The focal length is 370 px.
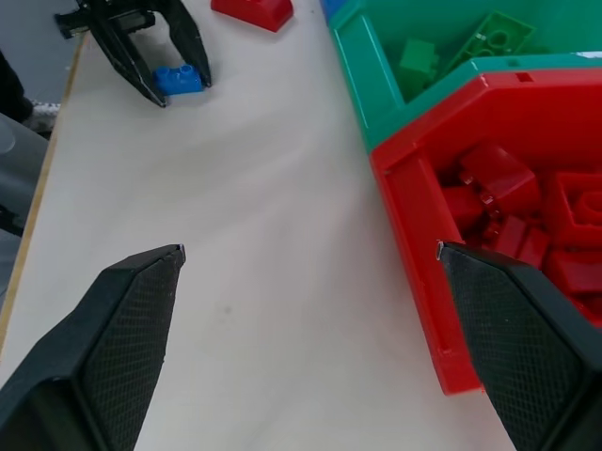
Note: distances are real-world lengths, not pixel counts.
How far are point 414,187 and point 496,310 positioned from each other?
104 millimetres

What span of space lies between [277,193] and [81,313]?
15.9 centimetres

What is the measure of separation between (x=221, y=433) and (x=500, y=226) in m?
0.15

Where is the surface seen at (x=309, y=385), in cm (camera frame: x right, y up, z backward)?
(0.6, -7.2, -16.2)

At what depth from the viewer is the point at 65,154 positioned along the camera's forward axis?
22.3cm

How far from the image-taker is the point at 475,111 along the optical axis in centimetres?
16.3

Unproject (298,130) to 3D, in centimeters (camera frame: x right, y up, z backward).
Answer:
(0.2, 6.1, -24.2)

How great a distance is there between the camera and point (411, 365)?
0.17 meters

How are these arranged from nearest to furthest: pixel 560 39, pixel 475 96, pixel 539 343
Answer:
pixel 539 343 < pixel 475 96 < pixel 560 39

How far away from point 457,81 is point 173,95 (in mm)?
180

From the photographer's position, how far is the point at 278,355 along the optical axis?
0.17m

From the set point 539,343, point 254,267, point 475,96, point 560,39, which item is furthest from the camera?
point 560,39

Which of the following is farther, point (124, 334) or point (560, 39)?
point (560, 39)

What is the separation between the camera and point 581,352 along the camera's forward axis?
0.06 meters

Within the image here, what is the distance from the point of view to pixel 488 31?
0.25m

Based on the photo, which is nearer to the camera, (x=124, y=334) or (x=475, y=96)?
(x=124, y=334)

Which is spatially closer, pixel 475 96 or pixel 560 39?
pixel 475 96

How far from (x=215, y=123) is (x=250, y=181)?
53mm

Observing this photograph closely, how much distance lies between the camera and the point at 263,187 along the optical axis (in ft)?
0.71

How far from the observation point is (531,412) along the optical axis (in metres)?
0.06

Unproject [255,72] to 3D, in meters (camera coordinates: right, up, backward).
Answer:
(-0.030, 0.110, -0.269)

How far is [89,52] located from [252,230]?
0.19m

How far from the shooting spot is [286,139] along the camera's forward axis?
0.778 feet
